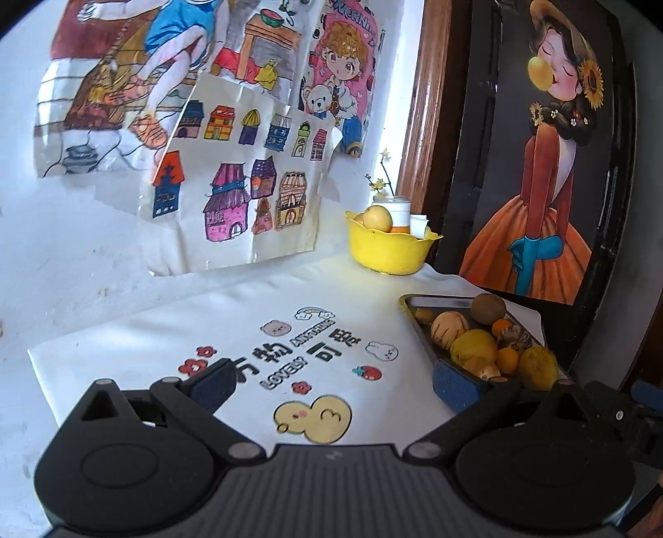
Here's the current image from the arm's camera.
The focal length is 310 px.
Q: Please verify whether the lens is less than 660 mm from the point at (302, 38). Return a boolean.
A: true
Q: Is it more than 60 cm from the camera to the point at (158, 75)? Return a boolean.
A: false
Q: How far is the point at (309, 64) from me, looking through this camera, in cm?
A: approx. 42 cm
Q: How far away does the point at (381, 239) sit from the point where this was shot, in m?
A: approx. 0.57 m
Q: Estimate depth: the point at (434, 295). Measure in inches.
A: approx. 21 in
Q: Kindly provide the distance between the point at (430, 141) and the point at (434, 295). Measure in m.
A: approx. 0.39 m
